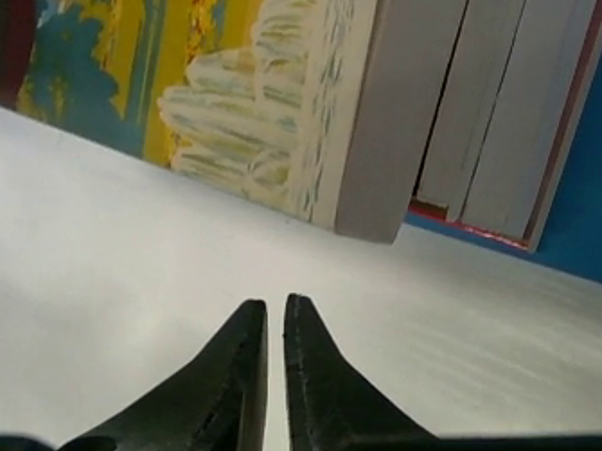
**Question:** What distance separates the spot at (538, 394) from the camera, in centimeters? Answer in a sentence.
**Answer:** From the look of it, the spot at (538, 394) is 19.3 cm from the camera.

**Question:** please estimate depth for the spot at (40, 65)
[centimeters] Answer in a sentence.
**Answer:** The z-distance from the camera to the spot at (40, 65) is 20.9 cm.

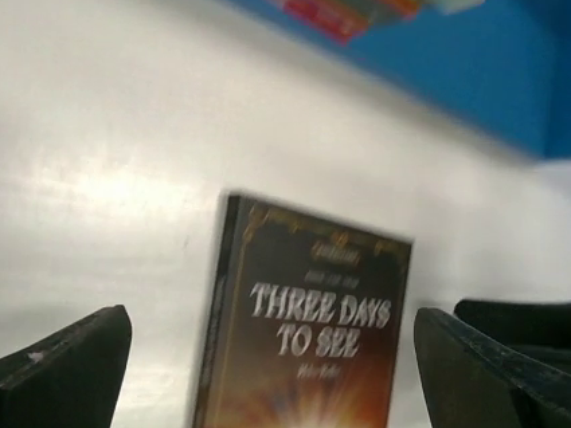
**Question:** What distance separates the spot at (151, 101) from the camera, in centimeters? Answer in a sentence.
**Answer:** From the look of it, the spot at (151, 101) is 23.0 cm from the camera.

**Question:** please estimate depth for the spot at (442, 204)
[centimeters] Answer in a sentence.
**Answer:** The z-distance from the camera to the spot at (442, 204) is 38.8 cm.

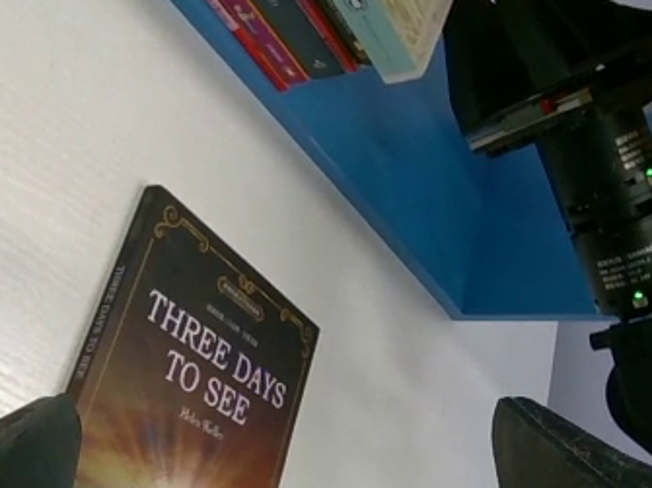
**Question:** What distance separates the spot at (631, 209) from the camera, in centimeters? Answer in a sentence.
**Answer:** From the look of it, the spot at (631, 209) is 39.6 cm from the camera.

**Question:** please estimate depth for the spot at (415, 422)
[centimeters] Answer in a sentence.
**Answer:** The z-distance from the camera to the spot at (415, 422) is 56.4 cm.

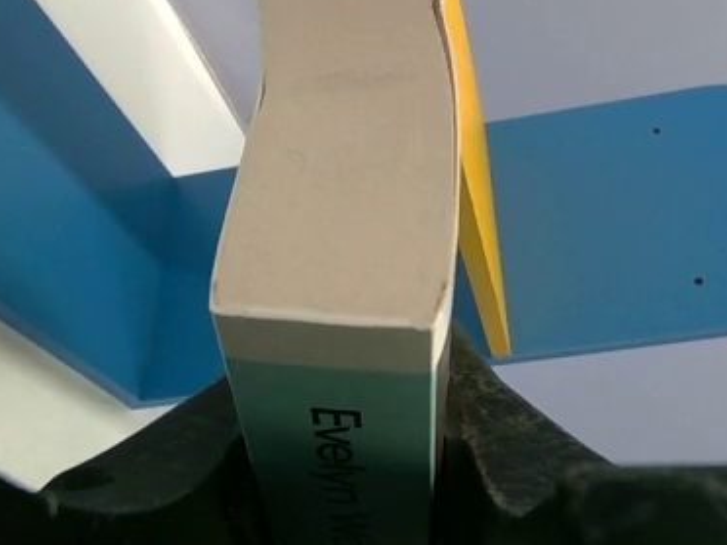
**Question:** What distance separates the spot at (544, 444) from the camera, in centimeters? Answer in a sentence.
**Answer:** From the look of it, the spot at (544, 444) is 8.4 cm from the camera.

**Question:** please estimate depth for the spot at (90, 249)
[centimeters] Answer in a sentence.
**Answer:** The z-distance from the camera to the spot at (90, 249) is 51.8 cm.

